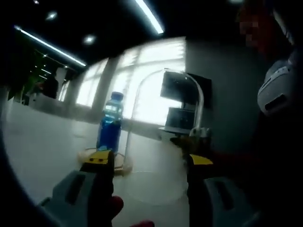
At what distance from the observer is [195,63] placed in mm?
1357

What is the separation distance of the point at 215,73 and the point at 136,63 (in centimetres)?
159.6

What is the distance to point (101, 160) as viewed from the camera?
7.9 cm

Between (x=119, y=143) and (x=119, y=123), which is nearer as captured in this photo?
(x=119, y=123)

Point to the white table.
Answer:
(42, 156)

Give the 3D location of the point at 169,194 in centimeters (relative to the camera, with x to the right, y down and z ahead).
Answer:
(3.4, 18.8, 16.3)

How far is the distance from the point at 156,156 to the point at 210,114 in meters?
0.929

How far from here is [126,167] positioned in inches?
9.70

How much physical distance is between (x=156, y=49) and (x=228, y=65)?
1.455 meters

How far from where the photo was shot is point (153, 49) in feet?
6.206

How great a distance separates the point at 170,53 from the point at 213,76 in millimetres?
941

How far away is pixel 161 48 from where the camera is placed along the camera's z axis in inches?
70.43

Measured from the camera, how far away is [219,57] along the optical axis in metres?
1.143

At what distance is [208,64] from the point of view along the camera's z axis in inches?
48.45

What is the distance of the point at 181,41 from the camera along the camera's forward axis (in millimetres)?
1596

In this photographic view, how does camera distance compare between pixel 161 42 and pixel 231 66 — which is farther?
pixel 161 42

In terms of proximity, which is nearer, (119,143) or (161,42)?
(119,143)

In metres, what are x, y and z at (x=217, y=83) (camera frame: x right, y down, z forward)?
(0.845, -0.348, 1.095)
